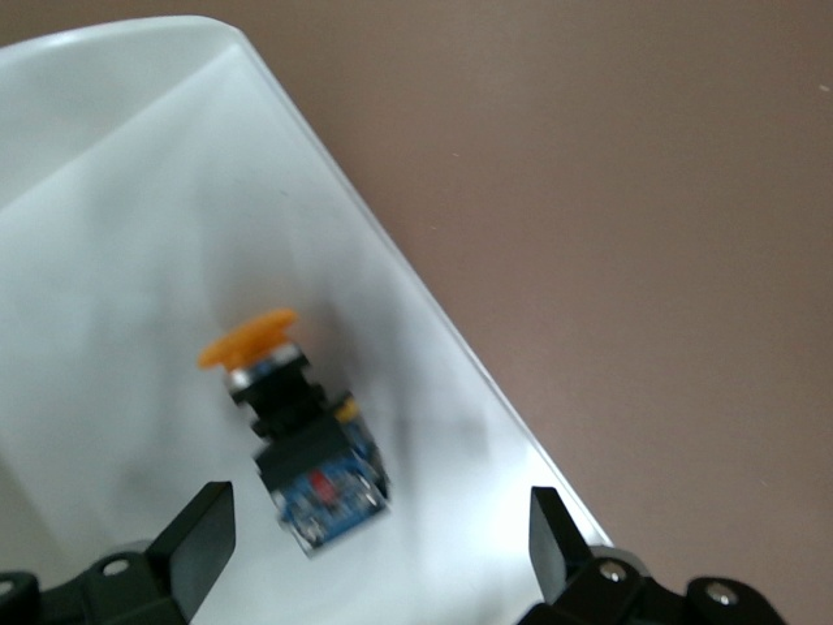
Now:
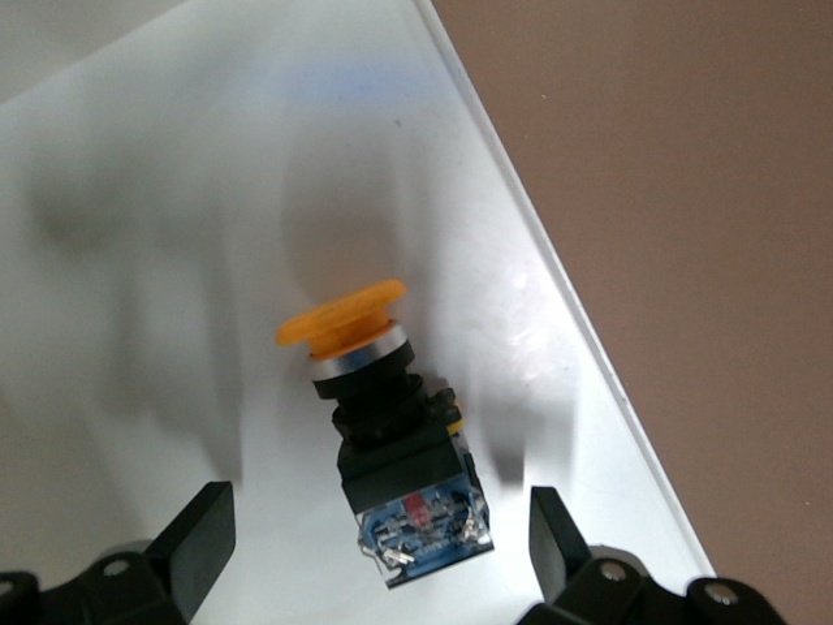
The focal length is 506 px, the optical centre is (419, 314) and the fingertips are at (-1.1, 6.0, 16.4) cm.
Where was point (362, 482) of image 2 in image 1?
[276, 470]
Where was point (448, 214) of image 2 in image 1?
[331, 255]
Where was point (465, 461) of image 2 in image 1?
[353, 442]
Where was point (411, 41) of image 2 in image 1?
[286, 132]
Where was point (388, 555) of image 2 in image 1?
[305, 529]
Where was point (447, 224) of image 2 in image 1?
[331, 264]
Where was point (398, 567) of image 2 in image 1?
[315, 538]
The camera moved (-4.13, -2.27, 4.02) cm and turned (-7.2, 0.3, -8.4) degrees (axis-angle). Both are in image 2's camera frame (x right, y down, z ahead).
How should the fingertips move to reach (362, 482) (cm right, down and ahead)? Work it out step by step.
Same point in image 1: (276, 470)
Lens distortion: small
Corrected for the turn = (276, 470) rotated by (7.2, -0.3, 8.4) degrees = (261, 381)
Disparity in x = 261 - 362 = -101 px
Pixels from centre = 261 - 419 = -158 px
Depth = (focal length * move right - pixels from centre * move ahead) / disparity = (506 * (-4.13) - (-158) * 4.02) / (-101) = (-2089.78 - (-635.16)) / (-101) = -1454.62 / (-101) = 14.4 cm
Right of the camera = (x - centre x) * depth / focal length = (362 - 419) * 14.4 / 506 = -1.6 cm
Down from the camera = (y - centre y) * depth / focal length = (482 - 314) * 14.4 / 506 = 4.8 cm
From the fingertips = (right, down, depth) - fingertips = (-1.6, 4.8, 14.4) - (-1.1, 6.0, 16.4) = (-0.5, -1.2, -2.0) cm
If I closed now, would that point be between the fingertips? maybe
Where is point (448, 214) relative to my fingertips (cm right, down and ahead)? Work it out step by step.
Same point in image 1: (331, 255)
Lens distortion: small
Corrected for the turn = (331, 255) rotated by (7.2, -0.3, 8.4) degrees = (341, 176)
Disparity in x = 341 - 448 = -107 px
Pixels from centre = 341 - 419 = -78 px
Depth = (focal length * move right - pixels from centre * move ahead) / disparity = (506 * (-4.13) - (-78) * 4.02) / (-107) = (-2089.78 - (-313.56)) / (-107) = -1776.22 / (-107) = 16.6 cm
Right of the camera = (x - centre x) * depth / focal length = (448 - 419) * 16.6 / 506 = 1.0 cm
Down from the camera = (y - centre y) * depth / focal length = (214 - 314) * 16.6 / 506 = -3.3 cm
From the fingertips = (right, down, depth) - fingertips = (1.0, -3.3, 16.6) - (-1.1, 6.0, 16.4) = (2.1, -9.3, 0.2) cm
If I closed now, would that point be between the fingertips? no
